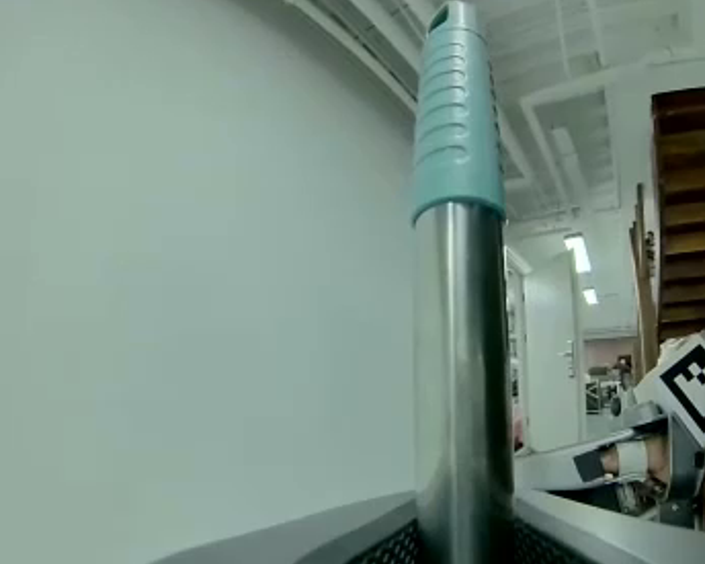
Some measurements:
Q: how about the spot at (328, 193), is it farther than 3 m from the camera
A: no
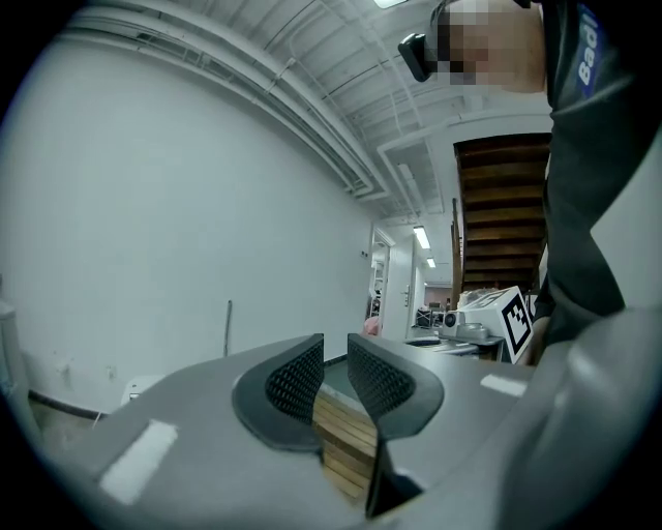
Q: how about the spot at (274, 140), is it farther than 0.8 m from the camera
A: yes
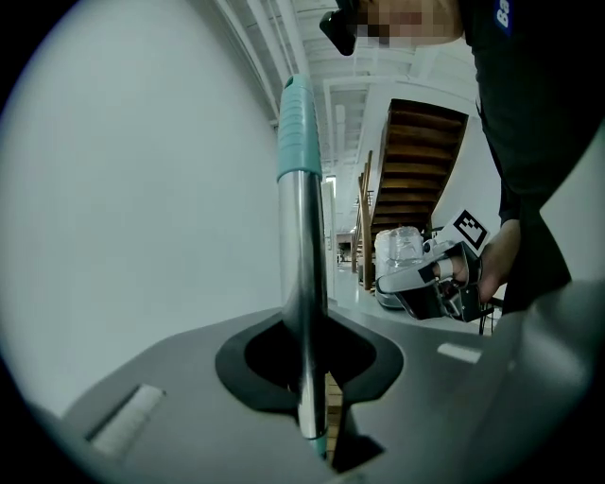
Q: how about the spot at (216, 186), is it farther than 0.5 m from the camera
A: yes
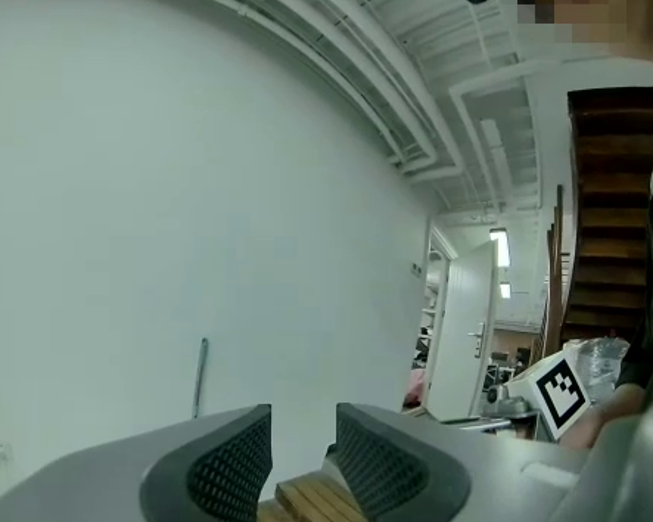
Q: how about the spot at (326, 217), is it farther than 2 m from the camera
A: no
